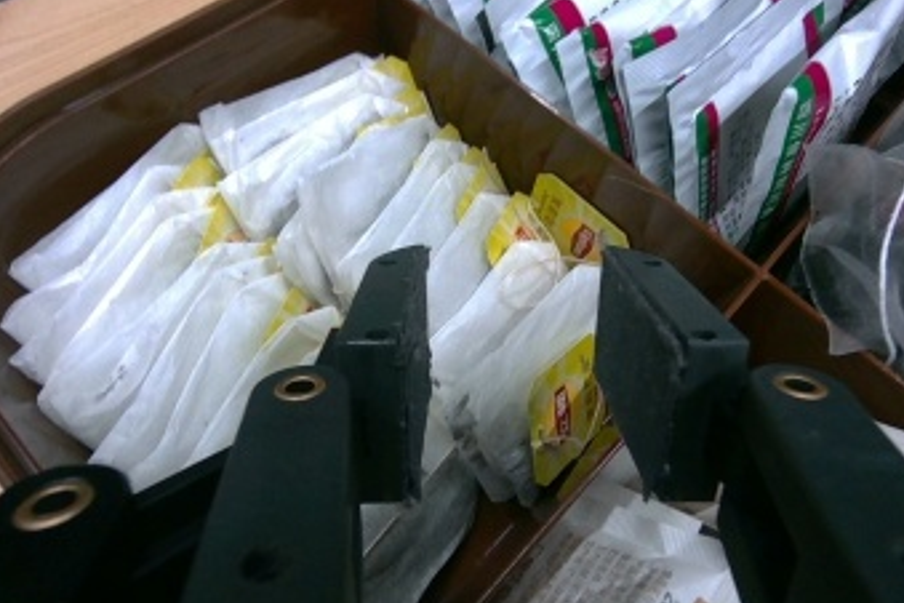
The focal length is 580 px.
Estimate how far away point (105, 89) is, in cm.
12.3
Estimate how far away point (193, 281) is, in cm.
12.8
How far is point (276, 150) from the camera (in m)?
0.14
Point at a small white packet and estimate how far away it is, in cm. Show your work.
Pixel: (60, 249)
Endpoints: (21, 283), (202, 133)
Size in the image = sqrt((202 - 21)^2 + (283 - 133)^2) = 235 px
Actual size ≈ 5.2 cm
Depth = focal length * actual size / size in the image = 580 * 5.2 / 235 = 12.8 cm
